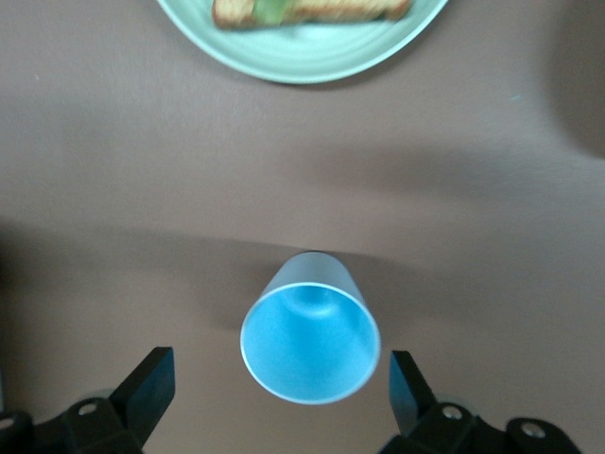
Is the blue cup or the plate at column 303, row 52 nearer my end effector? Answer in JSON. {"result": "blue cup"}
